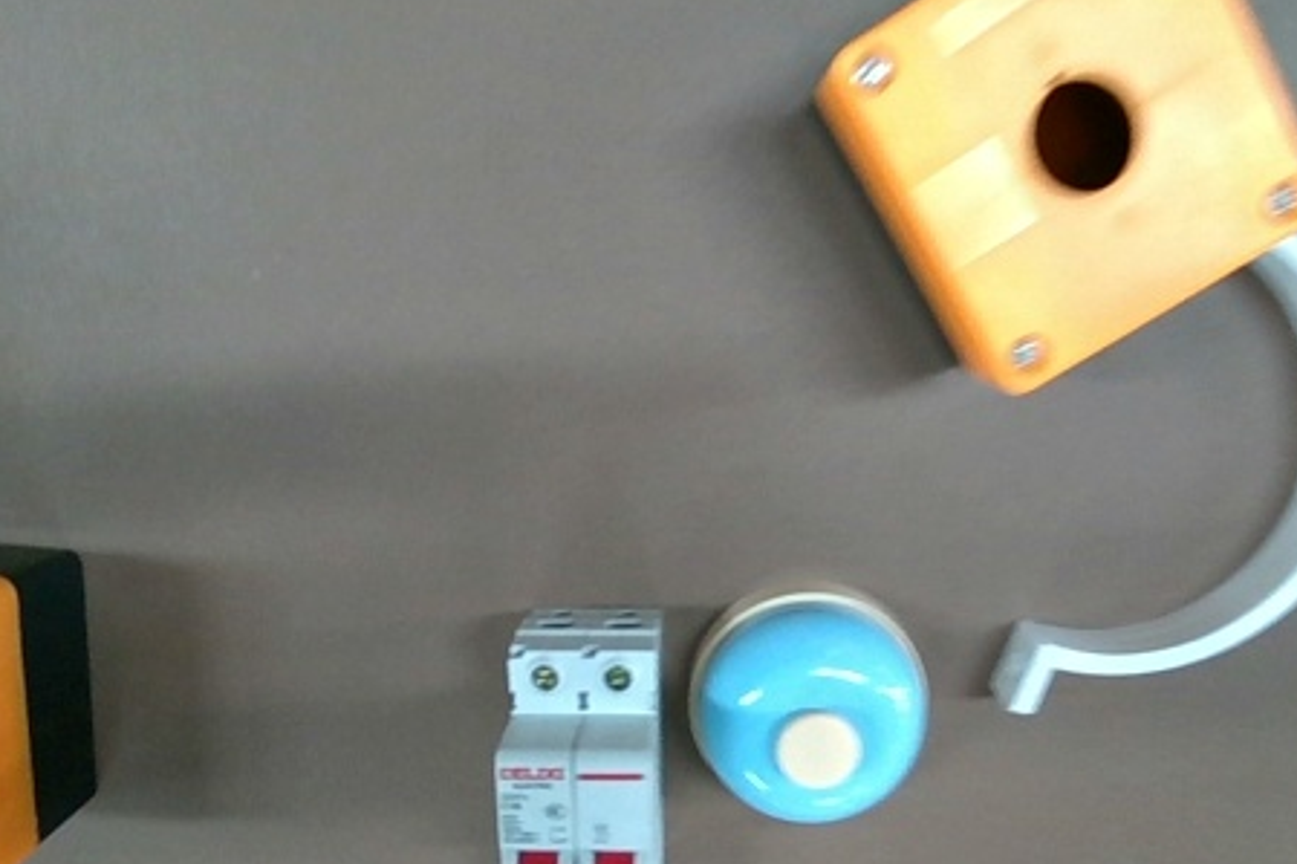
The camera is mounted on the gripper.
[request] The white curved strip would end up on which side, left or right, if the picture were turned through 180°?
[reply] Left
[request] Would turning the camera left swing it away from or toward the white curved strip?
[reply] Away from
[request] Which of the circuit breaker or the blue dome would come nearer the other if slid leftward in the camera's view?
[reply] The blue dome
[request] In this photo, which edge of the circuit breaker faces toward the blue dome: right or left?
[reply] Right
